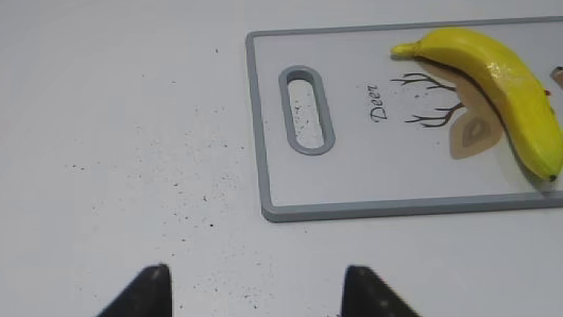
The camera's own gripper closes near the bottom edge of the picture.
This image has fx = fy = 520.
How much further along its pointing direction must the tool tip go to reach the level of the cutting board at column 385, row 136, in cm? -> 31.0 cm ahead.
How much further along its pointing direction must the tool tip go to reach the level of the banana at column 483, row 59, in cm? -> 34.5 cm ahead.
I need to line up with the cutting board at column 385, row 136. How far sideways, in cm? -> It's 10.9 cm to the right.
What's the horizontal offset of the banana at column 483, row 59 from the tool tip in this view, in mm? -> Should be 194 mm to the right.
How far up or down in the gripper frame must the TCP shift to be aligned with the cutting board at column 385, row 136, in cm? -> Move the gripper 5.4 cm down.
